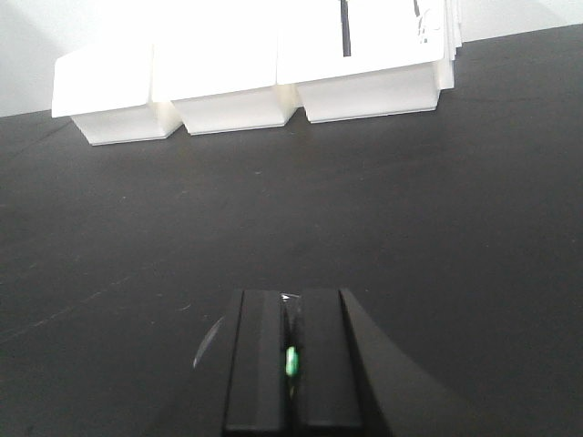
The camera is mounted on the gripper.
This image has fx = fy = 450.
Operator: What's the z-distance of the spot at [505, 221] from the camera? Give it in inches. Answer in JSON.
Robot: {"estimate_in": 10.5}
Operator: Looking at this photo, would you say the spot at [17, 289] is nearer to the camera than the spot at [98, 191]? Answer in JSON.
Robot: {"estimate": true}
Operator: Is the spot at [427, 117] in front of the spot at [161, 167], as seen from the camera? Answer in JSON.
Robot: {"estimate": true}
Operator: How far is it from the spot at [196, 417] over to the spot at [515, 320]? Give it in inches. Answer in JSON.
Robot: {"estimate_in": 7.3}
Operator: distance camera the spot at [515, 320]
Give it in inches. Answer in JSON.
Robot: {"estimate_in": 8.2}
Operator: How far would I have to move to get from the spot at [505, 221] to the spot at [17, 289] in a straight line? Give it in inches. Answer in JSON.
Robot: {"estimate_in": 13.8}
Operator: Please tell me the depth of the spot at [196, 417] as seen from the camera. Give it in inches. Answer in JSON.
Robot: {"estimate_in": 2.7}
